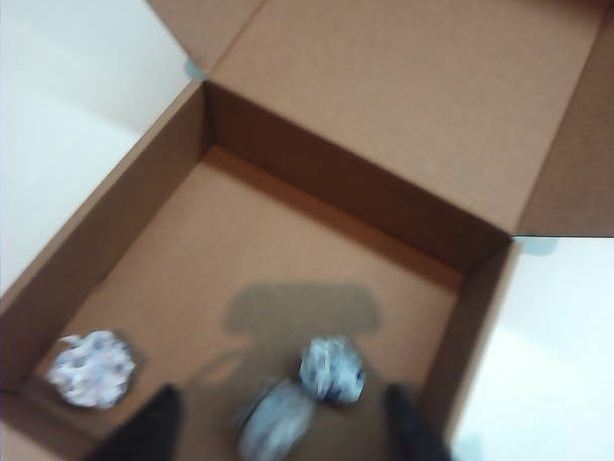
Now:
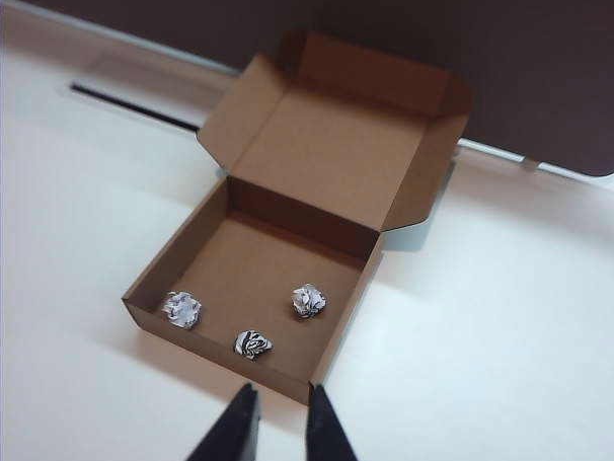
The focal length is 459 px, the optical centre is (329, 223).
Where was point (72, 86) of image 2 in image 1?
out of view
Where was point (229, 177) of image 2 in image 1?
[208, 85]
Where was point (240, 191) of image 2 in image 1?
[228, 114]
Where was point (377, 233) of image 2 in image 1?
[507, 237]
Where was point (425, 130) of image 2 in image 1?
[600, 23]
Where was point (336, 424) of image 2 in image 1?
on the gripper
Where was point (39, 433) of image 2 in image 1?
out of view
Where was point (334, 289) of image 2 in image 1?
[398, 324]
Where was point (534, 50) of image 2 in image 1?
out of view
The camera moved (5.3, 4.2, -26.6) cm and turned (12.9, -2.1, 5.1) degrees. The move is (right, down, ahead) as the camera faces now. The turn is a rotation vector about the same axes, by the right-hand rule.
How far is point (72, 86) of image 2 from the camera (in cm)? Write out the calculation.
In image 1: out of view, so can't triangulate
Estimated depth ≈ 70.8 cm
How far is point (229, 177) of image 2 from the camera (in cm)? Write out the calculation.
In image 1: (208, 85)
Lens distortion: small
Without the rotation = (208, 85) rotated by (-12.9, 2.1, -5.1) degrees = (223, 203)
Disparity in y = 203 − 177 = 26 px
Pixels from centre = 203 − 223 = -20 px
Depth = (focal length × move down − pixels from centre × move ahead) / disparity = (459 × 4.2 − (-20) × (-26.6)) / 26 = (1927.8 − 532) / 26 = 1395.8 / 26 = 53.7 cm
